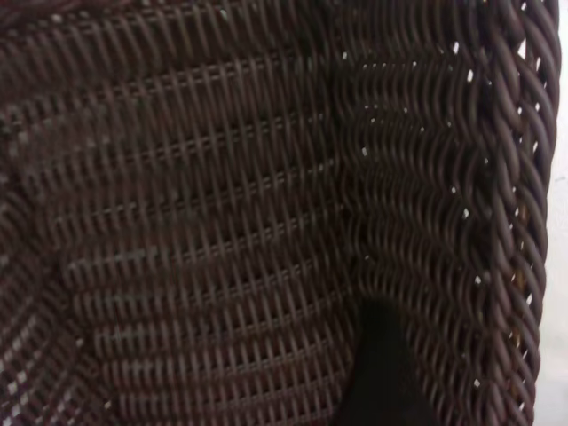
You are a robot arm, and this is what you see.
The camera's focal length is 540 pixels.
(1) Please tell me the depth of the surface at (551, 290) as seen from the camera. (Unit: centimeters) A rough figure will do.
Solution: 29
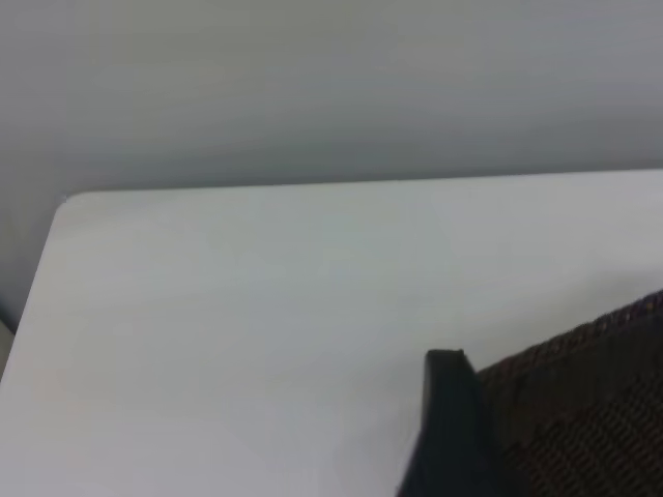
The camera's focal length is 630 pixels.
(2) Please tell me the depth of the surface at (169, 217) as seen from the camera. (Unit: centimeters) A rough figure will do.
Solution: 66
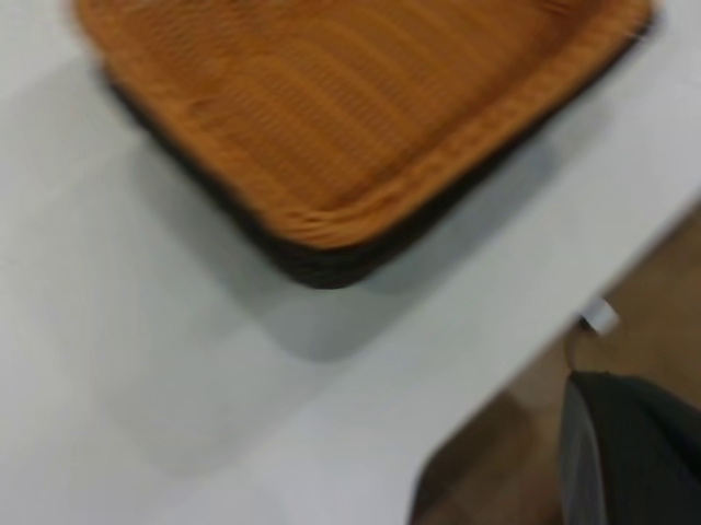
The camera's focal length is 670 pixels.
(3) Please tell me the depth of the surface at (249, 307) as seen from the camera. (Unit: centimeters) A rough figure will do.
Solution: 42
